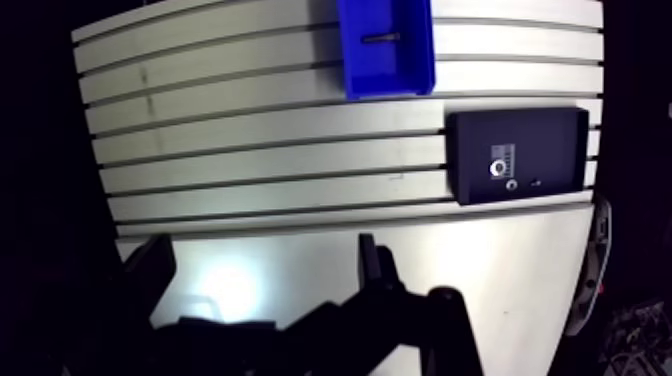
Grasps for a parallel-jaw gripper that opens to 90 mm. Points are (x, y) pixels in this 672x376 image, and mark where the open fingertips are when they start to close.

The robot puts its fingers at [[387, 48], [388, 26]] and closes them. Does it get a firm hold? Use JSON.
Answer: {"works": true}

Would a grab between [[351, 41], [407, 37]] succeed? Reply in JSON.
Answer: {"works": false, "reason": "blocked"}

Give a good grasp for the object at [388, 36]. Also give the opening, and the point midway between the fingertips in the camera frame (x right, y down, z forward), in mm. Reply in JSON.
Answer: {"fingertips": [[377, 25], [381, 50]], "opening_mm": 33, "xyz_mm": [60, -202, 452]}

